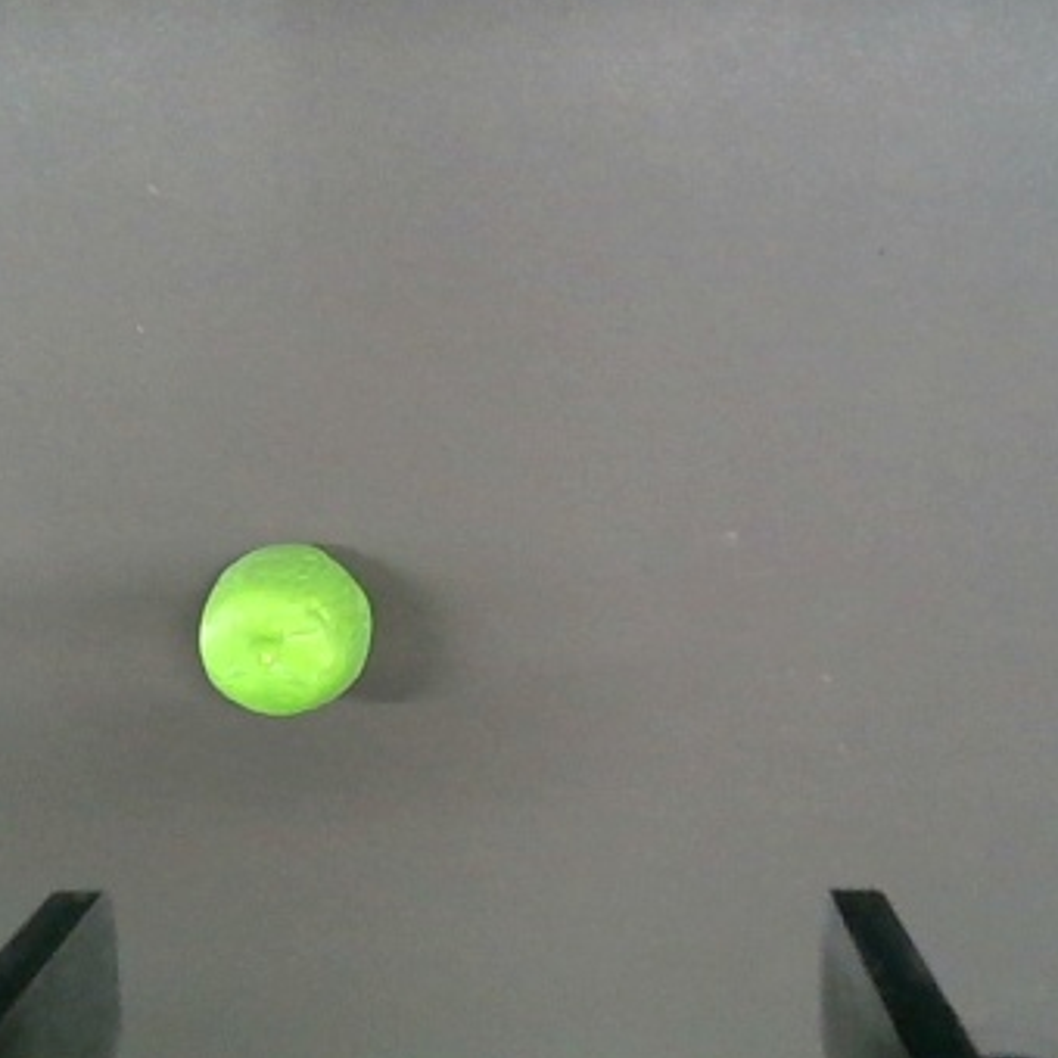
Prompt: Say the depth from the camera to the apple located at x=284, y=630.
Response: 518 mm

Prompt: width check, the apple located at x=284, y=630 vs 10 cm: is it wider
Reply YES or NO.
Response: NO

